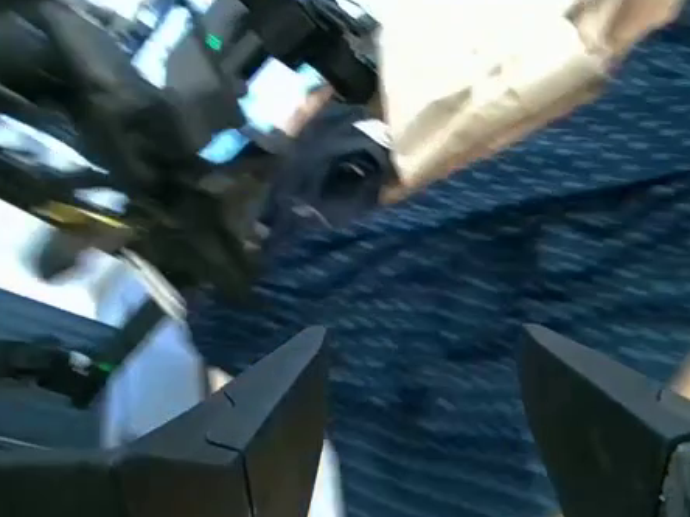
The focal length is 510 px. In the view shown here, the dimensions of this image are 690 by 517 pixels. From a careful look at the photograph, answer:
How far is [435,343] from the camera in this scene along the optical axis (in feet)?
1.256

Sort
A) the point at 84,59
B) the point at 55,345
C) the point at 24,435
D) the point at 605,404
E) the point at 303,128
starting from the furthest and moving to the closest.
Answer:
the point at 24,435 > the point at 55,345 > the point at 303,128 > the point at 84,59 > the point at 605,404

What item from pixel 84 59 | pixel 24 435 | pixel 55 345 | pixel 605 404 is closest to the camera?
pixel 605 404

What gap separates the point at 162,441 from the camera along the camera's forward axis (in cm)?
6.2

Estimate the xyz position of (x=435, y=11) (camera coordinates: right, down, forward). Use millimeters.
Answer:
(101, -272, 547)

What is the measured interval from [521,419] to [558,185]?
17.2 centimetres

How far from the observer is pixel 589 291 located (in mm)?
324

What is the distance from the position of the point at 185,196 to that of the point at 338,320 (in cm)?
18.8

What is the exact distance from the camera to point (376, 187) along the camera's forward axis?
1.735 ft

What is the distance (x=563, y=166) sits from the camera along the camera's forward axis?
0.370 meters

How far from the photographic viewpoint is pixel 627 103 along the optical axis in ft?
1.181

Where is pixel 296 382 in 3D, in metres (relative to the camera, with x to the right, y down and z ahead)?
(-0.007, 0.019, 0.078)

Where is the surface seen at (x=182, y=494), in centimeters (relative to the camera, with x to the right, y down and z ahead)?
(-1.4, 2.1, 4.4)

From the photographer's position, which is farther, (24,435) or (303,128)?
(24,435)

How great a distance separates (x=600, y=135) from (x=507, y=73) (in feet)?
0.354

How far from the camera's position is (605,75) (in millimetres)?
389

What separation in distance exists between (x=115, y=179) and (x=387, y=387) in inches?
9.46

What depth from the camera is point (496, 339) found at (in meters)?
0.354

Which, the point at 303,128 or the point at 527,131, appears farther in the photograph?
the point at 303,128

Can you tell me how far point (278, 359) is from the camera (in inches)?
3.43

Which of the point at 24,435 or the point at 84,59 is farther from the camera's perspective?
the point at 24,435

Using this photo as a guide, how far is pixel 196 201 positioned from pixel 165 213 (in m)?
0.020
